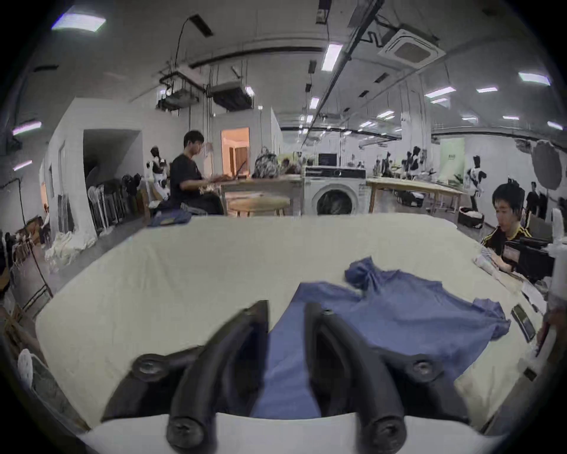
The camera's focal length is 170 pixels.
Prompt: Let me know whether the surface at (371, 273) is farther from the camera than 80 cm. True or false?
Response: False

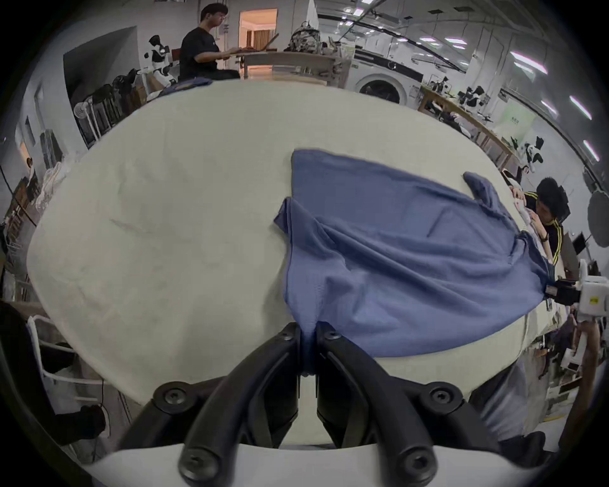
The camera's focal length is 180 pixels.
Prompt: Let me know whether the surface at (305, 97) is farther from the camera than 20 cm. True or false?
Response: True

